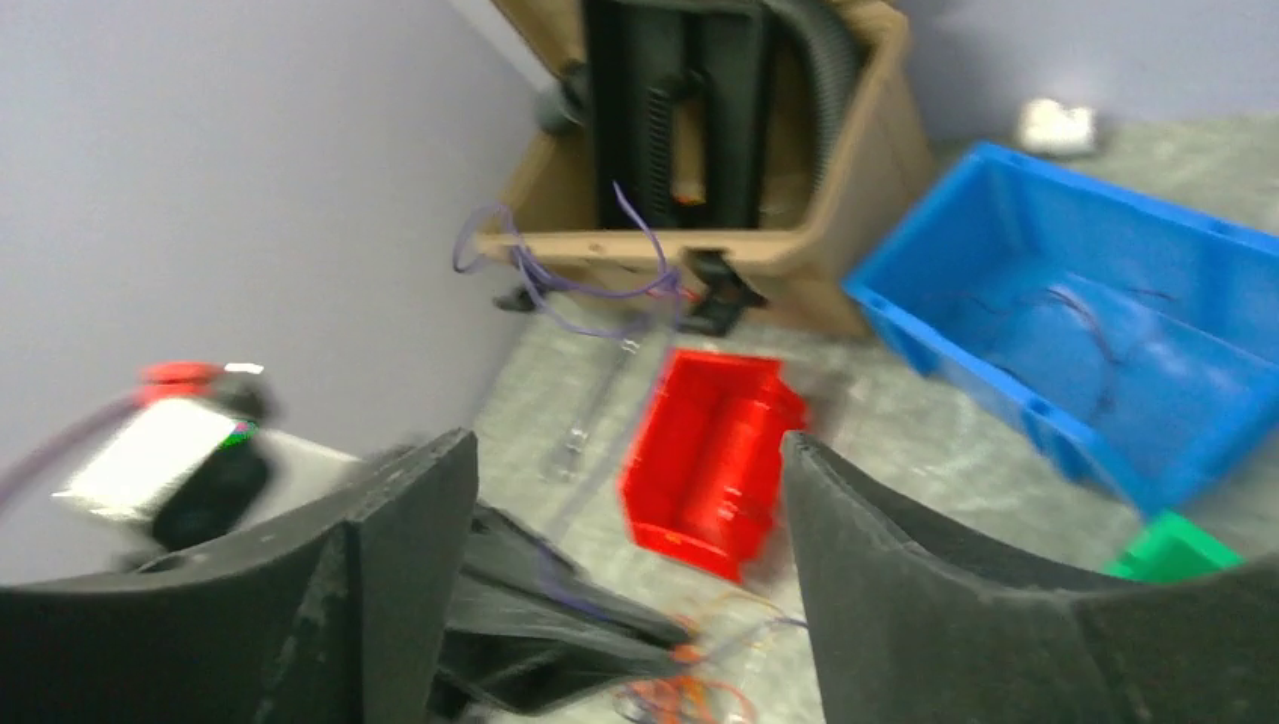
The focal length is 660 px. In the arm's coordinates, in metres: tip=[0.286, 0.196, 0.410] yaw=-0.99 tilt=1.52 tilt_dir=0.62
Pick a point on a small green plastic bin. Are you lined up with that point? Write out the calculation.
Small green plastic bin: pixel (1174, 554)
Where the gripper would land, going straight down: (1004, 699)
Error right in the picture ≈ 0.113 m
Error up in the picture ≈ 0.052 m
Picture right, in the arm's axes = (cos(yaw), sin(yaw)) = (cos(-0.99), sin(-0.99)) = (0.549, -0.836)
Picture up, in the arm's axes = (-sin(yaw), cos(yaw)) = (0.836, 0.549)
Move = error right × picture right + error up × picture up = 0.113 × (0.549, -0.836) + 0.052 × (0.836, 0.549) = (0.106, -0.066) m
Goal = tip + move = (0.286, 0.196) + (0.106, -0.066) = (0.392, 0.130) m
Length of the move = √(0.106² + (-0.066)²) = 0.125 m
Lined up (within 0.02 m)? 0.125 ≥ 0.02, so no
